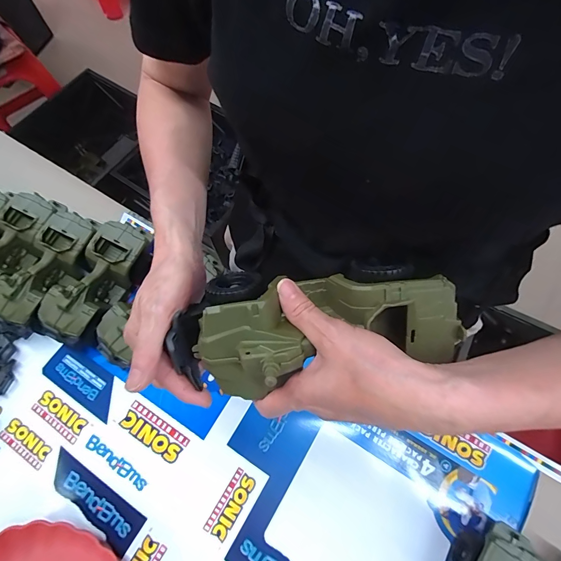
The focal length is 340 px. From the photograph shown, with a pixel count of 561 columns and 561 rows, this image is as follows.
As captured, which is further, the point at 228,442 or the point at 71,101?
the point at 71,101

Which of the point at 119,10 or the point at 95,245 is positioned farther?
the point at 119,10

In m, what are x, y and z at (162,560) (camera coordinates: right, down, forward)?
(-0.140, 0.332, 0.400)

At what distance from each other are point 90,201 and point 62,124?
1.363 ft

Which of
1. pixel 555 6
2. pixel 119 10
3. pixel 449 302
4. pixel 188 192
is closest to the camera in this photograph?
pixel 555 6

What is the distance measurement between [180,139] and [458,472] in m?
0.509

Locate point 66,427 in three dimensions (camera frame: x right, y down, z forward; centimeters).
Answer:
(-29.0, 20.0, 45.9)

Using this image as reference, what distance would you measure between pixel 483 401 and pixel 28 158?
43.10 inches

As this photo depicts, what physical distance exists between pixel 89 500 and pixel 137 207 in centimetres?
100.0

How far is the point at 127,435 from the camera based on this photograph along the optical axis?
452mm

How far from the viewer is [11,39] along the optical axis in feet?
3.569

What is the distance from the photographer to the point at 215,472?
434mm

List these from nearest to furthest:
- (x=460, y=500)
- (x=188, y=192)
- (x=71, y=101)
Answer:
(x=188, y=192)
(x=460, y=500)
(x=71, y=101)

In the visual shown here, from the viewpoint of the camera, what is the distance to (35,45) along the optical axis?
5.359ft

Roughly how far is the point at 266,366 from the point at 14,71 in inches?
57.71

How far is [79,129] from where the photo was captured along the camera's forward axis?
4.269 ft

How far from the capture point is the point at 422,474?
0.431m

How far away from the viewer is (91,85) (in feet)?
4.130

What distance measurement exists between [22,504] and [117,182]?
0.960 metres

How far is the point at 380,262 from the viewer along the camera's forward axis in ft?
0.804

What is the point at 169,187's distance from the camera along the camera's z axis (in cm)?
30.0

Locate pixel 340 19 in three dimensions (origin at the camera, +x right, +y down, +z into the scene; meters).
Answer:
(0.026, -0.112, 0.145)
